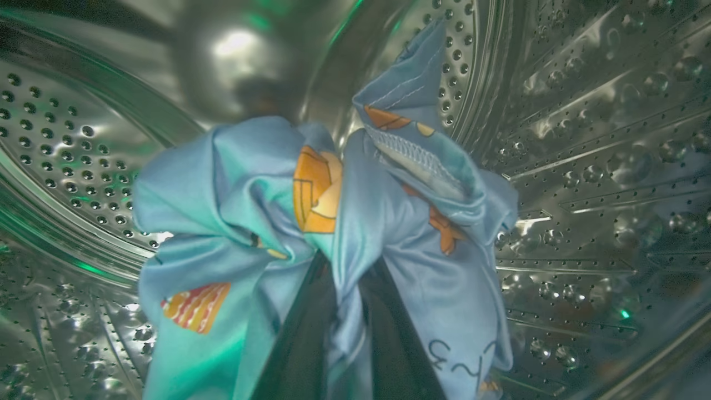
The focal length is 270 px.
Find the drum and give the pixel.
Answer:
(611, 139)

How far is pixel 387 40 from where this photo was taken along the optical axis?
0.235 meters

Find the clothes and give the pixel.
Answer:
[238,183]
